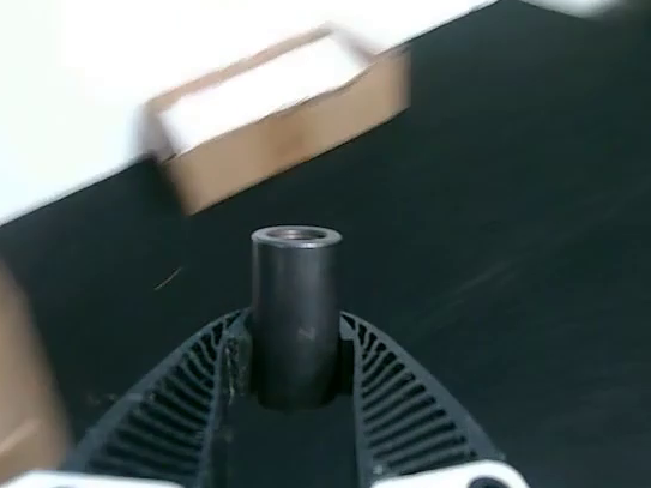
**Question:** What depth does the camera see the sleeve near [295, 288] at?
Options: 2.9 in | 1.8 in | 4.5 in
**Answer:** 4.5 in

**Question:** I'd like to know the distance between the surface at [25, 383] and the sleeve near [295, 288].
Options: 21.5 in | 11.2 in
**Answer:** 11.2 in

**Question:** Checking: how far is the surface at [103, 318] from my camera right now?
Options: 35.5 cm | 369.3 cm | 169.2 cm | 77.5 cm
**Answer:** 35.5 cm

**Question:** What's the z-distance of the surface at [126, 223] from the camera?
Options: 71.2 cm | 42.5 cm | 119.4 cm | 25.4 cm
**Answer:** 42.5 cm

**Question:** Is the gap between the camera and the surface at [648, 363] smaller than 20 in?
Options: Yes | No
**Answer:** Yes

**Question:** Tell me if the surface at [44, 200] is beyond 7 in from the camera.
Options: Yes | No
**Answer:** Yes

